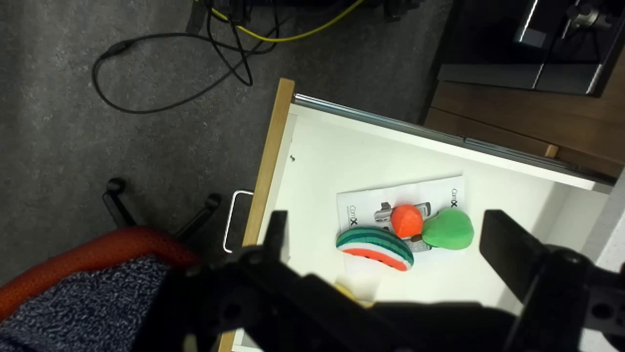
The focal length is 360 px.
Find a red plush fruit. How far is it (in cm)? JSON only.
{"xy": [406, 221], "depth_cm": 55.9}
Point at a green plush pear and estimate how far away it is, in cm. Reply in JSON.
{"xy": [449, 229], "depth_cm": 56.0}
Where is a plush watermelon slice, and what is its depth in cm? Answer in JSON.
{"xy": [373, 244], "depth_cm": 55.6}
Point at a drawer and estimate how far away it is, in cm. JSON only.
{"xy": [317, 161], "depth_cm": 56.5}
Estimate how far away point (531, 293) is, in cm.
9.1
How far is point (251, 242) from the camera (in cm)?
47.5
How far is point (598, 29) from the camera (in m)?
0.544
